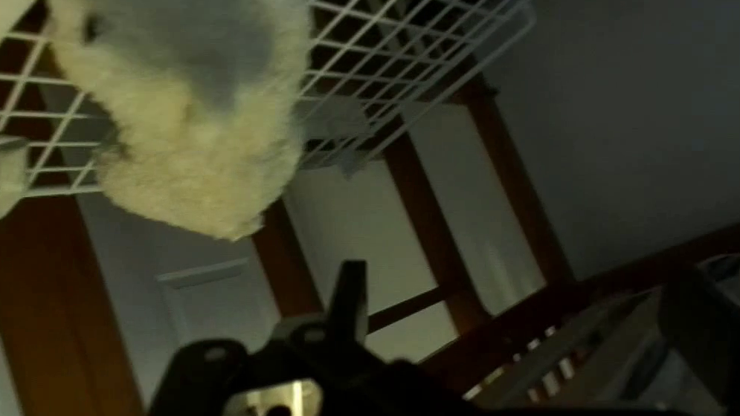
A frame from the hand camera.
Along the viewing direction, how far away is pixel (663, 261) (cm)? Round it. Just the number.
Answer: 106
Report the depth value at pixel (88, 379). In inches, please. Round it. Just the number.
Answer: 16
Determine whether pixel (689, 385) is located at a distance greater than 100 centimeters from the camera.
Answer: no
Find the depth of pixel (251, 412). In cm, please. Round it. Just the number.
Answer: 11
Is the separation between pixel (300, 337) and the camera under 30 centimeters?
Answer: yes
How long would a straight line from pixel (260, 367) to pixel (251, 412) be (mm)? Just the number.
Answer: 9
